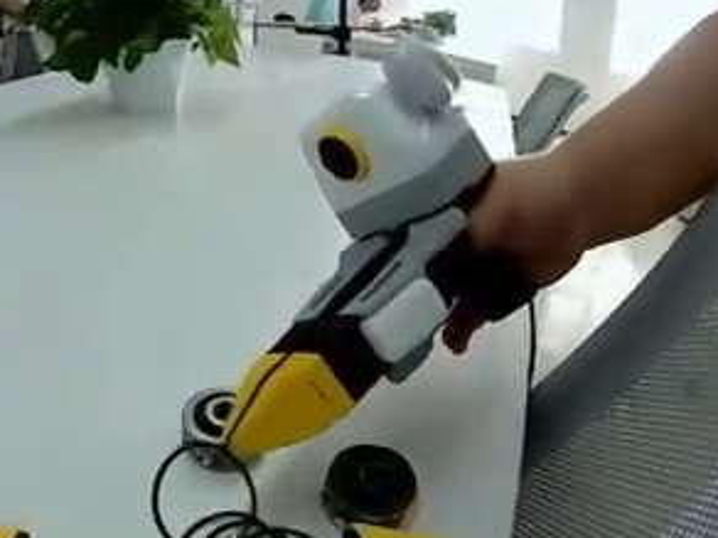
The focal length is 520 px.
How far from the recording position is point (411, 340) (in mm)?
199

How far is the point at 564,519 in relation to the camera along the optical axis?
0.787 ft

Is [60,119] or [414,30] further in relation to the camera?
[414,30]

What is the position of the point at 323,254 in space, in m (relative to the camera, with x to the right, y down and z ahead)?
(-0.030, -0.012, 0.432)

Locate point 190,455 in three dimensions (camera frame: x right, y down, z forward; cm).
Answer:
(-7.8, 9.0, 22.8)

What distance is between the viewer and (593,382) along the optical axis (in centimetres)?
29.2

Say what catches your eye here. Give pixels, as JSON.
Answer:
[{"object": "mesh chair", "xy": [709, 514]}]

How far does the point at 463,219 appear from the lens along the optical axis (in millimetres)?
218

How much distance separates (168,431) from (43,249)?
0.761 feet

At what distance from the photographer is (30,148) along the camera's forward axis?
0.587 m

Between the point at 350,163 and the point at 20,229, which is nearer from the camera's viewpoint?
the point at 350,163

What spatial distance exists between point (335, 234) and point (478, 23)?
4.891 meters

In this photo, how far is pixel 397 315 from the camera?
0.643 feet

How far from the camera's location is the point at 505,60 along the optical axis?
4.655 metres

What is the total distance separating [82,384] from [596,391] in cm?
30.1

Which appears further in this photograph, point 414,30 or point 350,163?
point 414,30

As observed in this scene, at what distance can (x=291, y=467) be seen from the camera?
23.6cm

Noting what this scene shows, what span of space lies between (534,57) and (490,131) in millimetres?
4270
